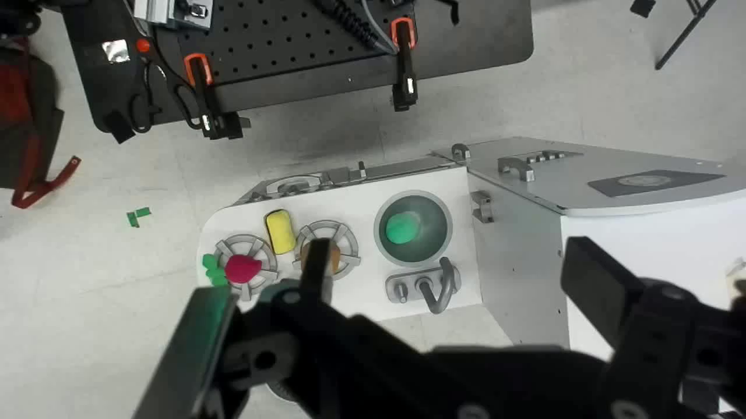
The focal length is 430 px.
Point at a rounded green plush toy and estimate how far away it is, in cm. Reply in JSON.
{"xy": [403, 224], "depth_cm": 88.3}
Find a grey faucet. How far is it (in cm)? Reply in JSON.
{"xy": [436, 304], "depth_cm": 79.6}
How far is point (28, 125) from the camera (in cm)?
115.8
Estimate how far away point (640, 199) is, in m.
0.50
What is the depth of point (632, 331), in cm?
9.5
